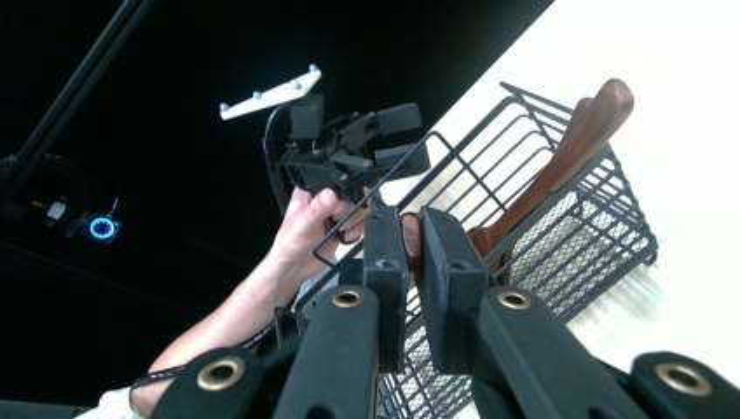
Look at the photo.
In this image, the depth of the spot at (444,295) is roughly 7.6 centimeters.
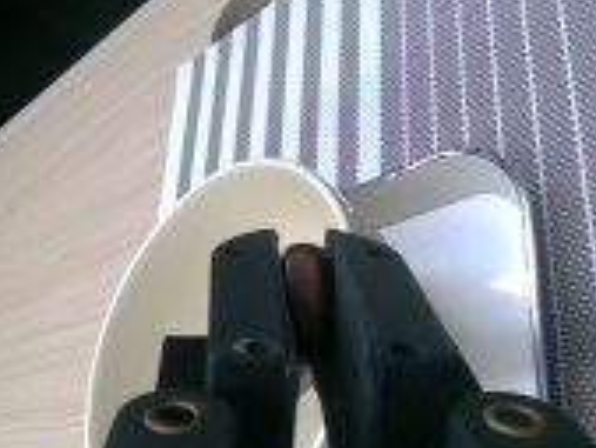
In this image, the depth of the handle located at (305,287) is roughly 11.0 centimeters.
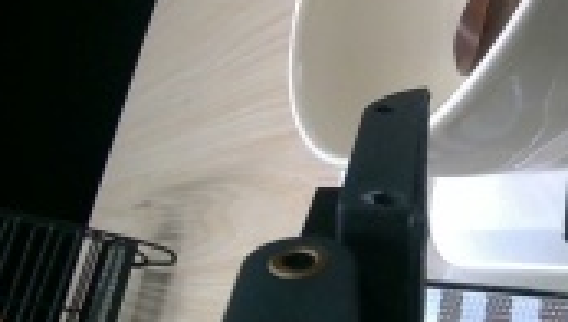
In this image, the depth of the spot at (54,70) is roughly 129.6 centimeters.
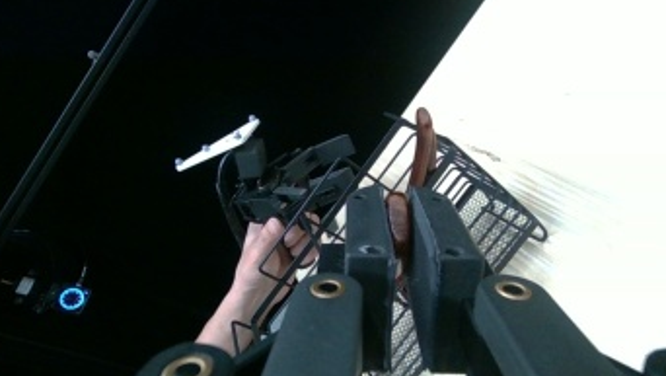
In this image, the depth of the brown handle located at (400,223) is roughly 10.8 centimeters.
